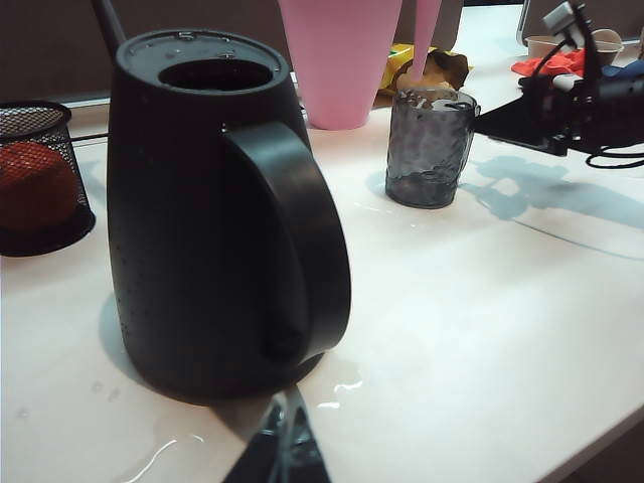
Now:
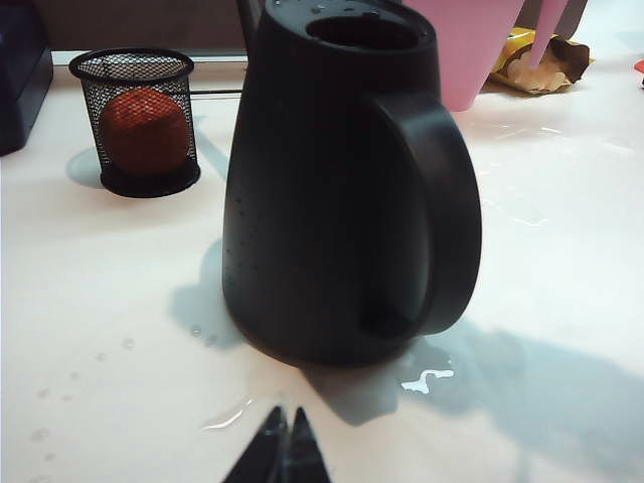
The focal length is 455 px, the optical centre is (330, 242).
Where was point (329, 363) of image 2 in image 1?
[239, 396]
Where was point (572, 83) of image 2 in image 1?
[456, 90]
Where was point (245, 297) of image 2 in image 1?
[142, 344]
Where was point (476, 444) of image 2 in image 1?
[387, 447]
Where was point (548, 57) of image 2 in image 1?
[432, 69]
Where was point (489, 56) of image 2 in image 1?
[375, 74]
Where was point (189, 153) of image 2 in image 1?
[80, 202]
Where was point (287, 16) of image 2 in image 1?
[140, 65]
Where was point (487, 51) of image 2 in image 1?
[371, 70]
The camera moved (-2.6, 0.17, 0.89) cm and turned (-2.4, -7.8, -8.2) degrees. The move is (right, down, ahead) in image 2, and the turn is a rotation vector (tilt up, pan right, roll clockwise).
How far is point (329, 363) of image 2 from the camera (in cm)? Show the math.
In image 1: (239, 396)
Lens distortion: small
Corrected for the turn = (239, 396) rotated by (2.4, 7.8, 8.2) degrees = (284, 363)
Parallax in x = 284 - 329 = -45 px
Pixels from centre = 284 - 330 = -46 px
Depth = (focal length * move right - pixels from centre * move ahead) / parallax = (455 * (-2.6) - (-46) * 0.89) / (-45) = (-1183 - (-40.94)) / (-45) = -1142.06 / (-45) = 25.4 cm
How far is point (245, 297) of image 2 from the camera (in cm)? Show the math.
In image 1: (142, 344)
Lens distortion: small
Corrected for the turn = (142, 344) rotated by (2.4, 7.8, 8.2) degrees = (202, 298)
Parallax in x = 202 - 245 = -43 px
Pixels from centre = 202 - 330 = -128 px
Depth = (focal length * move right - pixels from centre * move ahead) / parallax = (455 * (-2.6) - (-128) * 0.89) / (-43) = (-1183 - (-113.92)) / (-43) = -1069.08 / (-43) = 24.9 cm
